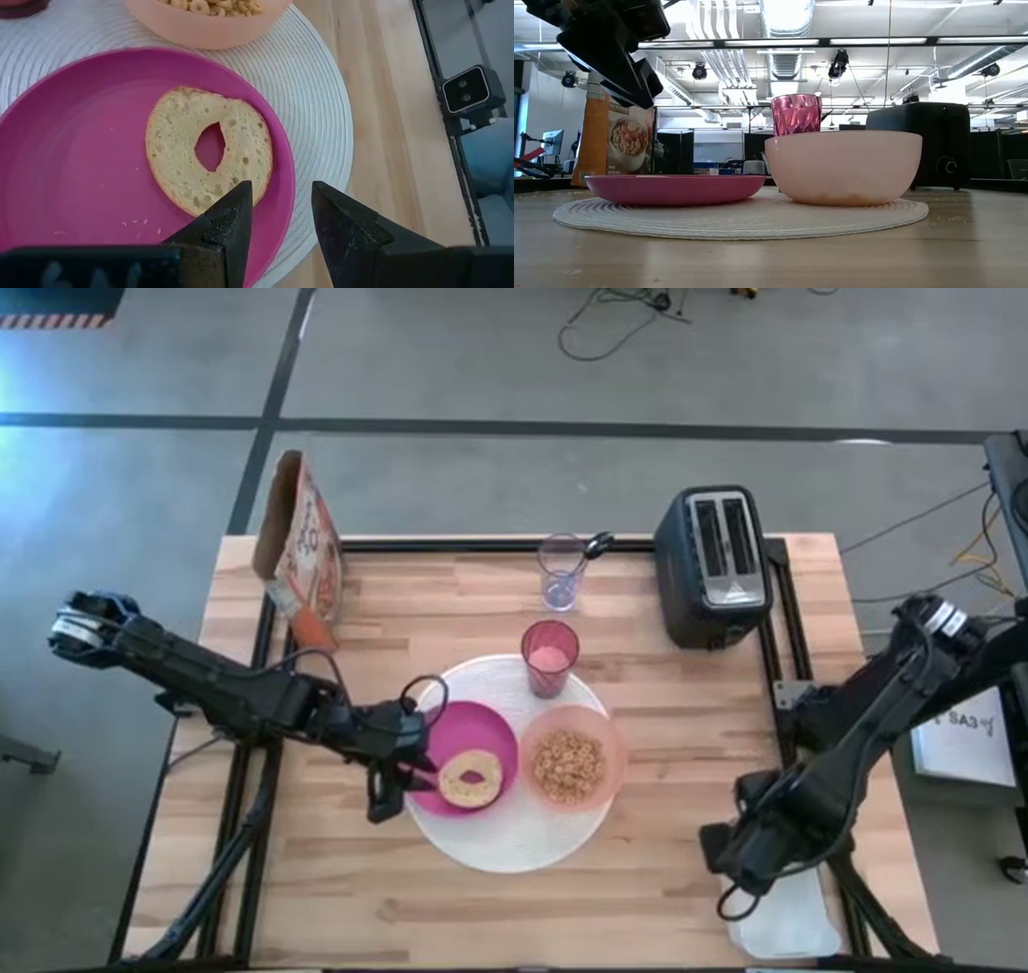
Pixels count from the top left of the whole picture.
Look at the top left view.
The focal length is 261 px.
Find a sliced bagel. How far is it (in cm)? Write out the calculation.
Position in the image: (210, 148)
Edges: (147, 156), (270, 139)
Size in the image = √((270 − 147)² + (156 − 139)²) = 124 px
Physical size ≈ 9.2 cm
Distance from the camera = focal length × physical size ÷ size in the image = 261 × 9.2 ÷ 124 = 19.4 cm
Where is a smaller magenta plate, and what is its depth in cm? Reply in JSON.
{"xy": [73, 184], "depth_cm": 17.2}
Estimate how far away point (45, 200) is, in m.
0.162
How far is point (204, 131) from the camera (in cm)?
20.4
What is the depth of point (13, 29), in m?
0.202
